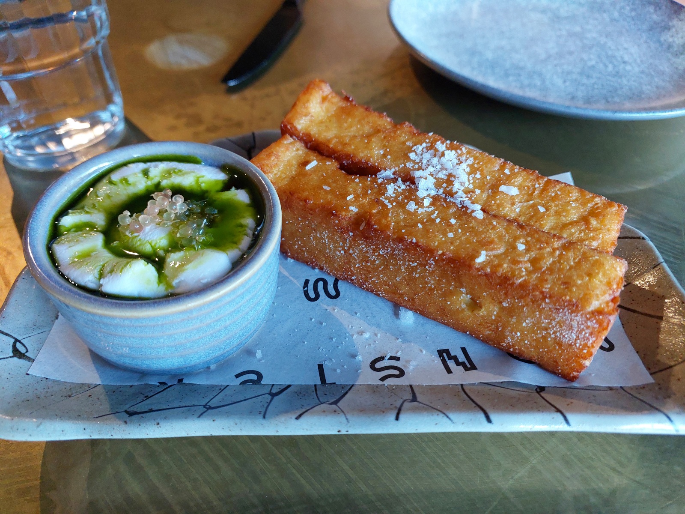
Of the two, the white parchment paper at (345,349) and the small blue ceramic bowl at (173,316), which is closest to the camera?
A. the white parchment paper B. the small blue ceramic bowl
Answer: B. the small blue ceramic bowl
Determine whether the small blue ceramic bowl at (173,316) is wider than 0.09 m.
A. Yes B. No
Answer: B. No
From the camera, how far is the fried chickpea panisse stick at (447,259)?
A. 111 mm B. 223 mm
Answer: B. 223 mm
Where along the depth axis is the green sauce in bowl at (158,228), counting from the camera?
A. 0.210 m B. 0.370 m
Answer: A. 0.210 m
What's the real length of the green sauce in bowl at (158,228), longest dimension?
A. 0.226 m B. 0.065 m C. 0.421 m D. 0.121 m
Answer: B. 0.065 m
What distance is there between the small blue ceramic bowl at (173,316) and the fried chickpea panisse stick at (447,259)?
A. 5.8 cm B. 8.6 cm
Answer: B. 8.6 cm
